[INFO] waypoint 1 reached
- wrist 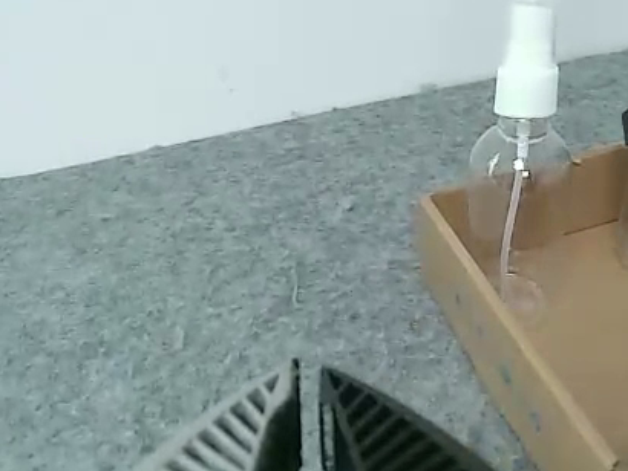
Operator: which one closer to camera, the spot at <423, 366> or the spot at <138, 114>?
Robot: spot at <423, 366>
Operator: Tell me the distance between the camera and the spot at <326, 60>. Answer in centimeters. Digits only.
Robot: 47.5
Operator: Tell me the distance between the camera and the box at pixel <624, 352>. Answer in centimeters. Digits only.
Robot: 29.3
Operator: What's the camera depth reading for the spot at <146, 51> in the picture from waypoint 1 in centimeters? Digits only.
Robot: 44.7
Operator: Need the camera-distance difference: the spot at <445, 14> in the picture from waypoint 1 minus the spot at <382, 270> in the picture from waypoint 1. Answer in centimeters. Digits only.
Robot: 11.6
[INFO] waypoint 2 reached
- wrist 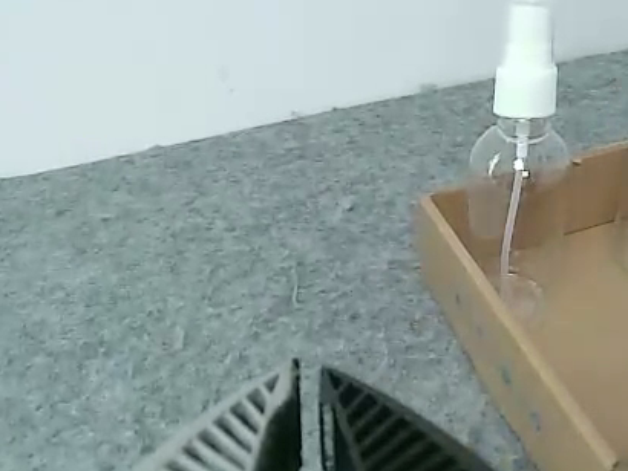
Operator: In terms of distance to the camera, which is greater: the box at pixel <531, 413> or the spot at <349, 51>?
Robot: spot at <349, 51>
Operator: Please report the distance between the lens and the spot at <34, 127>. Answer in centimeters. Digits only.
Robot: 46.0
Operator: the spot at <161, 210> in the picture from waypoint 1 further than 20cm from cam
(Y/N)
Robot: Y
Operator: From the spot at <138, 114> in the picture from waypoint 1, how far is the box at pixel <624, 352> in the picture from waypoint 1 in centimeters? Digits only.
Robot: 33.2
